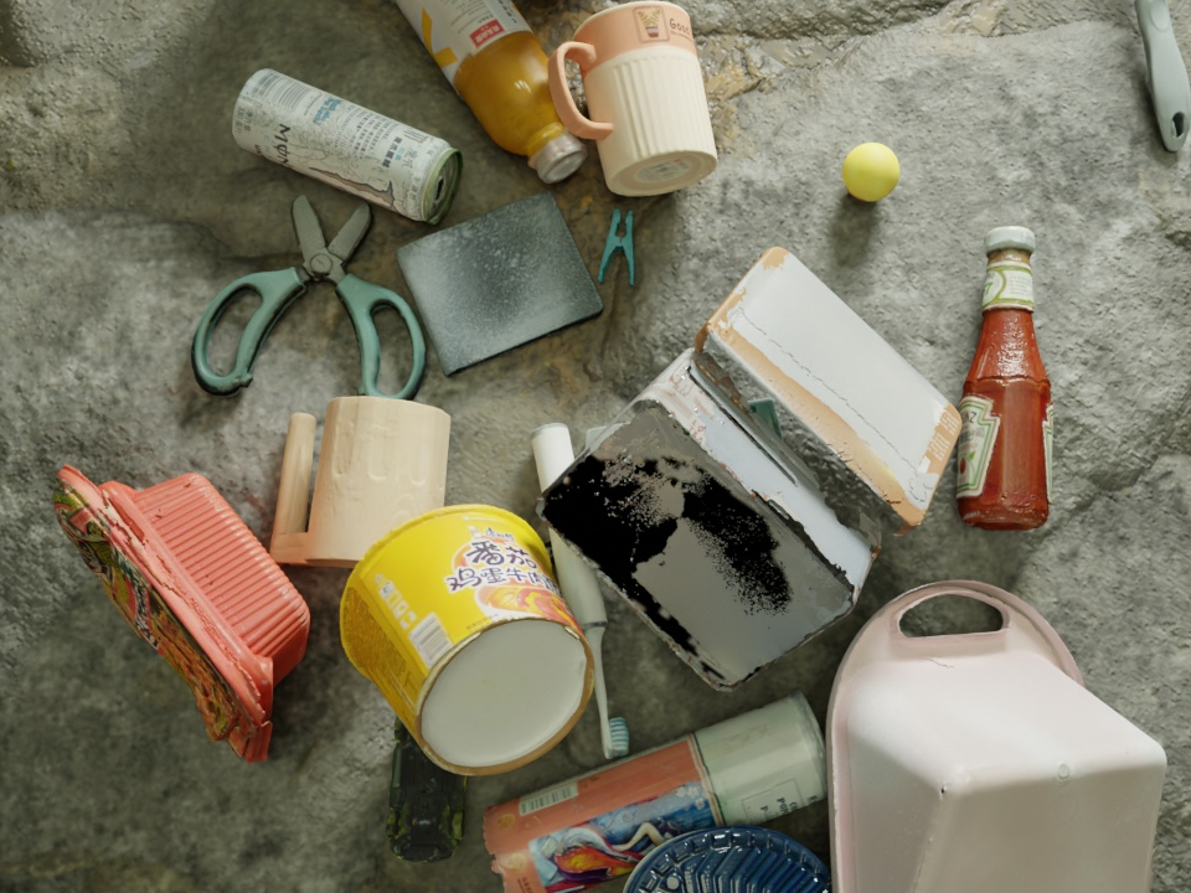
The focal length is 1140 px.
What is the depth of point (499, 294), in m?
0.78
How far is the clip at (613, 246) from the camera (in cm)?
80.1
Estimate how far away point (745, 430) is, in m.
0.77
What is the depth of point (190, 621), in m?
0.65
